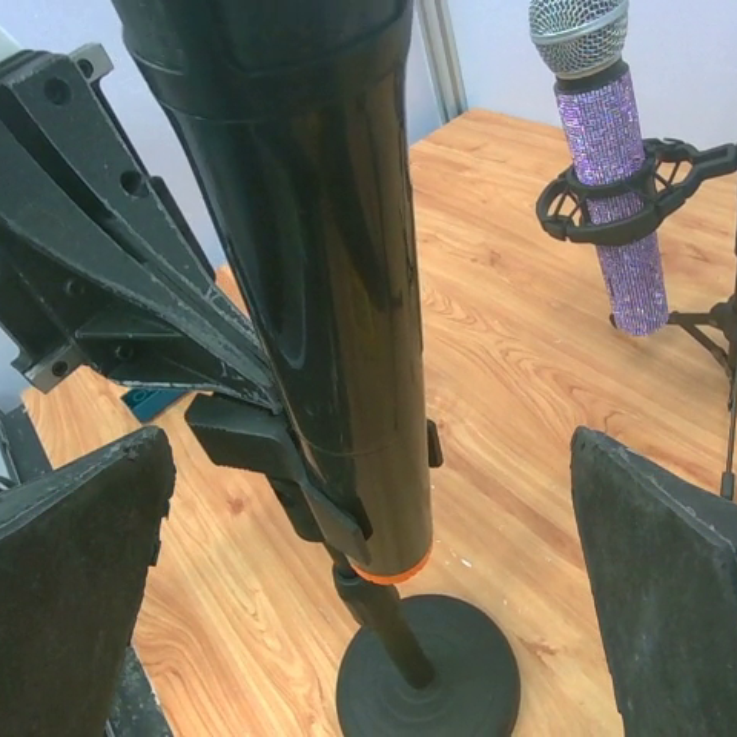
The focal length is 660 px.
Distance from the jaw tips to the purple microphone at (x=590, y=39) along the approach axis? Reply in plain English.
Ignoring sideways offset, the purple microphone at (x=590, y=39) is ahead of the fingertips along the gripper's pointing direction by 10.1 inches.
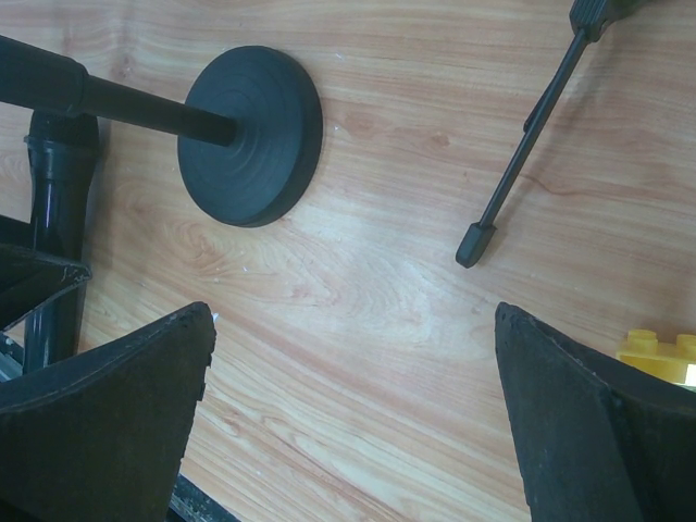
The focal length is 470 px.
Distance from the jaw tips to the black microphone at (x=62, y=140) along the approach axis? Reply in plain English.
Ignoring sideways offset, the black microphone at (x=62, y=140) is ahead of the fingertips along the gripper's pointing direction by 8.0 inches.
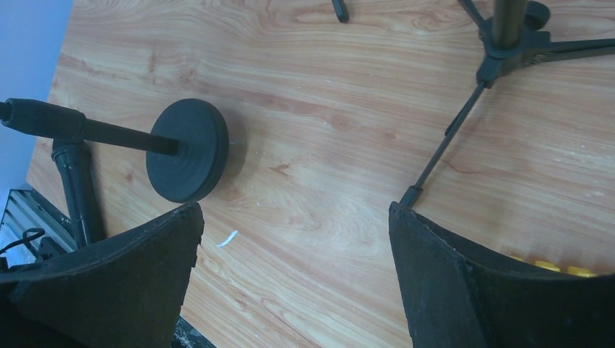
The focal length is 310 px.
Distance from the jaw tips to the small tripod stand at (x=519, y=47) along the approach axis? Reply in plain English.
Ignoring sideways offset, the small tripod stand at (x=519, y=47) is ahead of the fingertips along the gripper's pointing direction by 3.6 inches.
